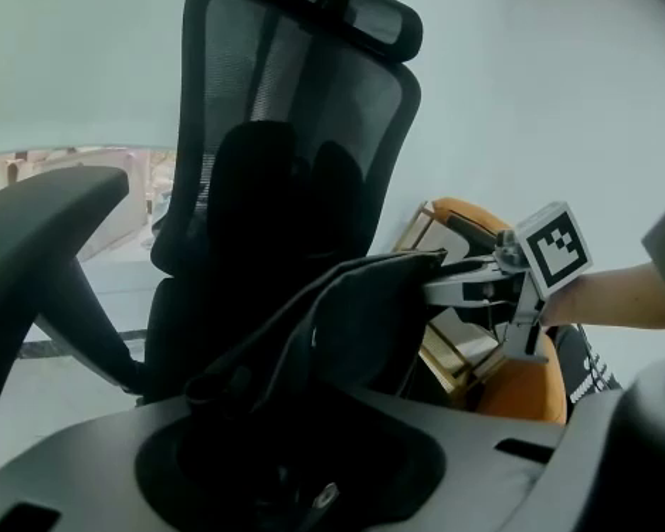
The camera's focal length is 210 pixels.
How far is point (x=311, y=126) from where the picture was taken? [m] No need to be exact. 0.39
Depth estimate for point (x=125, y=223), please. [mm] 468
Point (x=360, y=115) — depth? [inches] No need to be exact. 17
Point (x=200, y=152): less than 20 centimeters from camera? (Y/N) N.
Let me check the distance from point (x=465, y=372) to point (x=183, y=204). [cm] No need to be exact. 151
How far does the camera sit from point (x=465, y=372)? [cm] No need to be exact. 112
